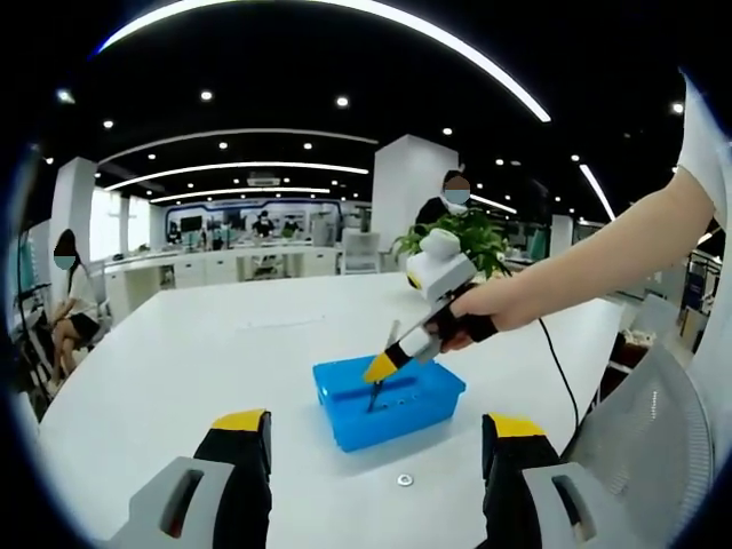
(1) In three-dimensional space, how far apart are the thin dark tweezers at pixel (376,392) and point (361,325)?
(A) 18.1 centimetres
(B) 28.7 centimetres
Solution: B
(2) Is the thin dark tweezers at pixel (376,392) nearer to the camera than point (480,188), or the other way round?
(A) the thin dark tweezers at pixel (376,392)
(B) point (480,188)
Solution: A
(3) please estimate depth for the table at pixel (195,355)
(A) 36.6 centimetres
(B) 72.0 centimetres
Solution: A
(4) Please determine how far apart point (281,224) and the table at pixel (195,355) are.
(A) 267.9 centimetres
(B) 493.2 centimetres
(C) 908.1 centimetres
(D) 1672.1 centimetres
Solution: B
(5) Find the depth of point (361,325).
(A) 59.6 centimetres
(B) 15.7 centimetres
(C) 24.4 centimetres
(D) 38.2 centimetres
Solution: A
